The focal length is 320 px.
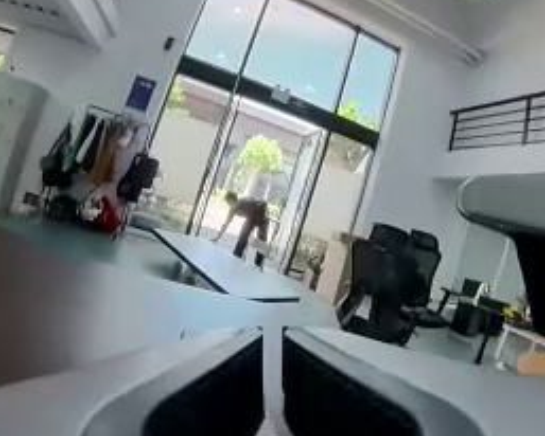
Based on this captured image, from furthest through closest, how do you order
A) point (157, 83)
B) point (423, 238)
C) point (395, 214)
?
point (395, 214)
point (157, 83)
point (423, 238)

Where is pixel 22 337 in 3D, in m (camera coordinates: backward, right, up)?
(-0.480, -0.440, -0.225)

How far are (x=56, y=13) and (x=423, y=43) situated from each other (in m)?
6.32

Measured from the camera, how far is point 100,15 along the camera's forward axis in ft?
10.83

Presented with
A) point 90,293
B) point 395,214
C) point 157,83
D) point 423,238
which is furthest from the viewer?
point 395,214

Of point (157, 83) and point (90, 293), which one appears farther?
point (157, 83)

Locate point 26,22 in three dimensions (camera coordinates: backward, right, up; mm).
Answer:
(-3490, -3665, 2765)

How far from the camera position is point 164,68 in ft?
13.70

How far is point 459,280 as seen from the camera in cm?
604.4

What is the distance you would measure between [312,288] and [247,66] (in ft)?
12.27

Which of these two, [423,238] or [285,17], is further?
[285,17]

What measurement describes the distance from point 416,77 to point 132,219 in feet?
18.05

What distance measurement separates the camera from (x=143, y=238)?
4.64 meters

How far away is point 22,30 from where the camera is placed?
11.481 feet

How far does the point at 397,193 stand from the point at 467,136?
5.568 ft

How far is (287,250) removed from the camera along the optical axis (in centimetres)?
537.4

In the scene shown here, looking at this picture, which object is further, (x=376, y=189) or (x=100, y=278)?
(x=376, y=189)

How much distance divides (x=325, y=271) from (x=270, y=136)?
7.672ft

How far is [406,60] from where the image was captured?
515.4cm

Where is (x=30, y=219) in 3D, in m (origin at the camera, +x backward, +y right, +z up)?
(-3.590, -3.100, -0.090)

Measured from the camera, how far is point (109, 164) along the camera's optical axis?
3.80 metres

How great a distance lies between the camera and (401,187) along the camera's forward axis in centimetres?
543.7

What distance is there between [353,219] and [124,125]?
3966mm
